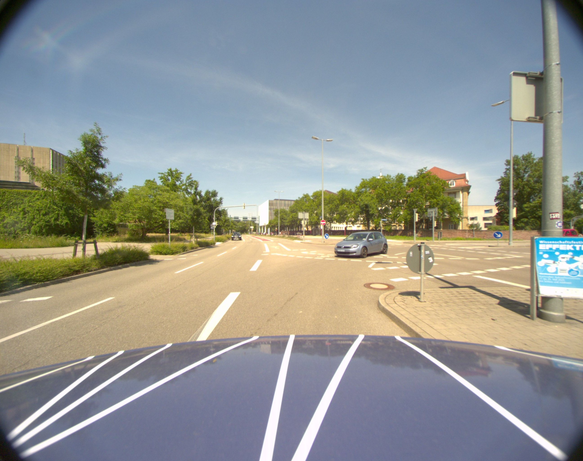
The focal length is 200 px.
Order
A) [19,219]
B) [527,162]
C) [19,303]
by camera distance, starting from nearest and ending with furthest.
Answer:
[19,303]
[19,219]
[527,162]

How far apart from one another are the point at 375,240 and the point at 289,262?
17.8 ft

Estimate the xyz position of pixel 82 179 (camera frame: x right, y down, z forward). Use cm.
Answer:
(-826, -207, 804)

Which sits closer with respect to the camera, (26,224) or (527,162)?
(26,224)

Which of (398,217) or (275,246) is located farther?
(398,217)

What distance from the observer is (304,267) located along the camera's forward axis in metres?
9.35

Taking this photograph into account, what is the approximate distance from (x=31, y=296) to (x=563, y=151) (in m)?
12.0

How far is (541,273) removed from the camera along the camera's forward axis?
118 inches

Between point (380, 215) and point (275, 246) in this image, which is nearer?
point (275, 246)

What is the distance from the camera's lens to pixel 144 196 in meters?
24.8

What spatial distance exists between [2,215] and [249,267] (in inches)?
1259

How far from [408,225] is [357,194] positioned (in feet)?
67.3

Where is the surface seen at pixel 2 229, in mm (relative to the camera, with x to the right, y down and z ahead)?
(-31006, -393, 21870)

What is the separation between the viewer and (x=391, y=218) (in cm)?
5835

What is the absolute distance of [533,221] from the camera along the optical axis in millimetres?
48215

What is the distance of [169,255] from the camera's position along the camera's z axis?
48.1ft

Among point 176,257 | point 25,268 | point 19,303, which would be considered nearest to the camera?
point 19,303

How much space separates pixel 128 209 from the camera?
23650mm

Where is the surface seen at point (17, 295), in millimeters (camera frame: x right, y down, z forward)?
(-7572, 1712, 5626)

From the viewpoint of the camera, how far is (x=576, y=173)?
152 ft

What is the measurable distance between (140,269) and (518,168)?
266ft

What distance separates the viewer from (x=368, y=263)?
1028 cm

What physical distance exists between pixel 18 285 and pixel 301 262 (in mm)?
9761
